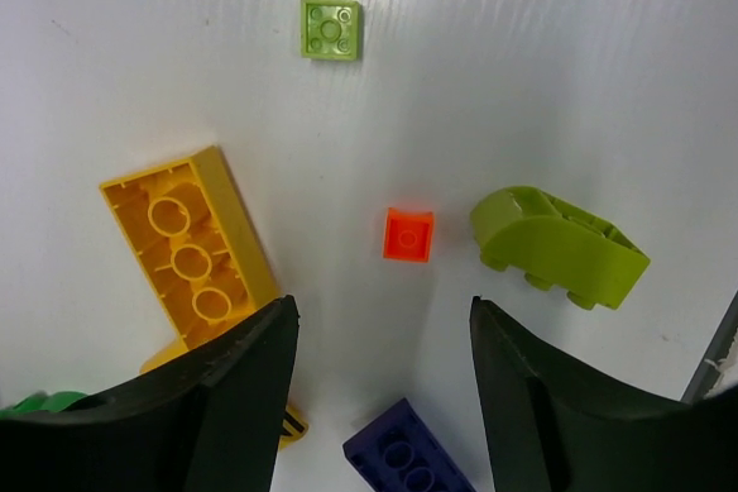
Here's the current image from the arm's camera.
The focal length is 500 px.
Looking at this image, which object is closer to the gripper's fingertips: the green lego @ 527,229 or the yellow lego @ 178,210? -> the green lego
left or right: which way does the green lego @ 527,229 go to reach the small red-orange lego @ 408,232? -> left
Would a 7 cm advance along the gripper axis leave the fingertips short of the level of the small red-orange lego @ 408,232? (Y/N) -> N
